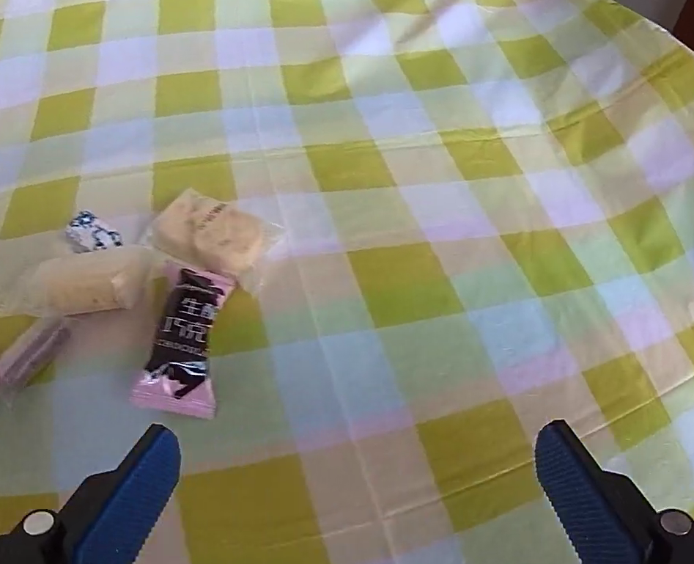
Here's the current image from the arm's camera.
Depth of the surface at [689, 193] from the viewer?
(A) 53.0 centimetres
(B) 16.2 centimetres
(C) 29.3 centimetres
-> C
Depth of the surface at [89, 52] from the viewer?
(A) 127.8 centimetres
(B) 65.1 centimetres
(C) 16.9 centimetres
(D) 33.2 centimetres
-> D
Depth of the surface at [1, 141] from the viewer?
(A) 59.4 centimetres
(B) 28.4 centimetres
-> B
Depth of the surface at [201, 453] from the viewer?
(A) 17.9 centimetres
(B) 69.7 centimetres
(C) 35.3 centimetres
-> A
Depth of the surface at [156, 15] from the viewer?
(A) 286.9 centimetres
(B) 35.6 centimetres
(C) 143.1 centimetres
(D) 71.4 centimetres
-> B
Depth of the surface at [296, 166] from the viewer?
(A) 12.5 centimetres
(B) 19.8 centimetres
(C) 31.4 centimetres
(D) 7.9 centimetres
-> C
